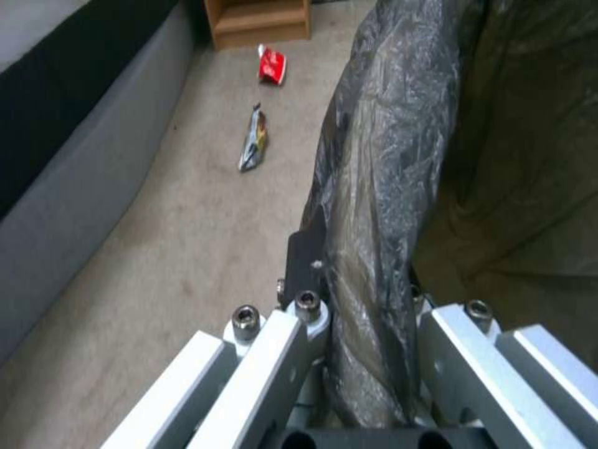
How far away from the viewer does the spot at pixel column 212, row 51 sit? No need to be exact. approximately 1230 millimetres
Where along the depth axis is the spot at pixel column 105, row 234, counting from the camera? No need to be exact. approximately 724 millimetres
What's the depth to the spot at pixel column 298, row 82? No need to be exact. approximately 1022 millimetres
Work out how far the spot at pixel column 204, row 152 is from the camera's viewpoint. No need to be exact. approximately 868 millimetres
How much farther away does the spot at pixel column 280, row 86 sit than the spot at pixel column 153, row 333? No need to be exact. approximately 444 millimetres
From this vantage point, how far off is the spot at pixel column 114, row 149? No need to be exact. approximately 720 millimetres
